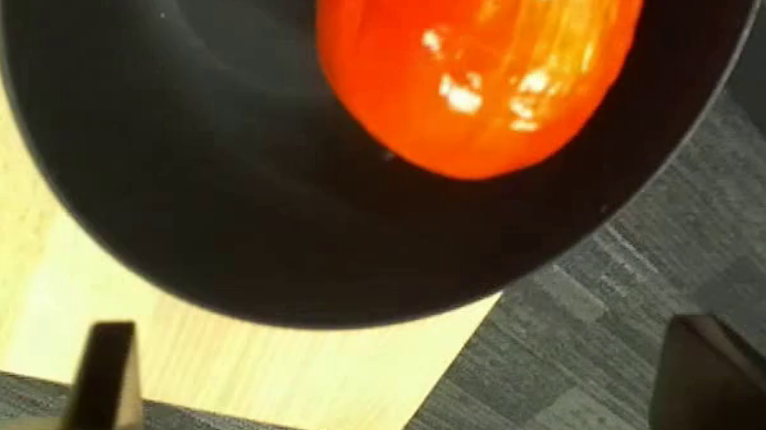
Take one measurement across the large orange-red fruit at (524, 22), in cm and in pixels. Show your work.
Real size ≈ 7.3 cm
Endpoints: (317, 22), (638, 22)
Size in pixels = 638 − 317 = 321 px
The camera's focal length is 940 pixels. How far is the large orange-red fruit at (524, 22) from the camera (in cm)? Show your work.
Depth = focal length × real size / size in pixels = 940 × 7.3 / 321 = 21.4 cm
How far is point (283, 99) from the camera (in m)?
0.282
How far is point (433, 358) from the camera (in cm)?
37.3
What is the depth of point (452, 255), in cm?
27.1
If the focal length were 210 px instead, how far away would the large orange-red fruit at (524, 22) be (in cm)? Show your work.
Depth = focal length × real size / size in pixels = 210 × 7.3 / 321 = 4.8 cm
